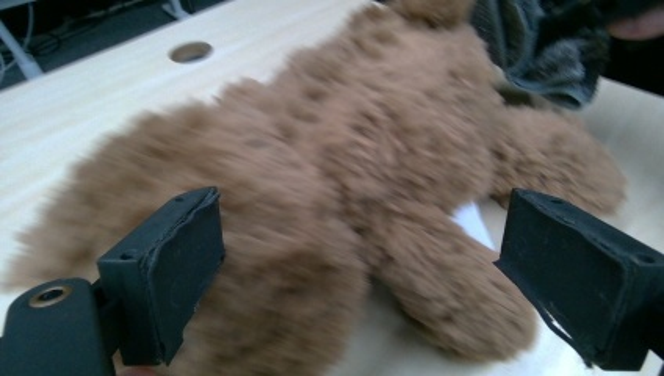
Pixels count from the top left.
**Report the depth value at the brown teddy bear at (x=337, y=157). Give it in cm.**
14.6

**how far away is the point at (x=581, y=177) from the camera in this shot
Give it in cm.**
21.2

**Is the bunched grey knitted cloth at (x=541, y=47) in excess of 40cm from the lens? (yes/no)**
No.

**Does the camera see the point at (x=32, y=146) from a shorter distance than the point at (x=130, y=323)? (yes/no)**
No.

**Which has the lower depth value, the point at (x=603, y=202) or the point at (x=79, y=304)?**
point at (x=79, y=304)

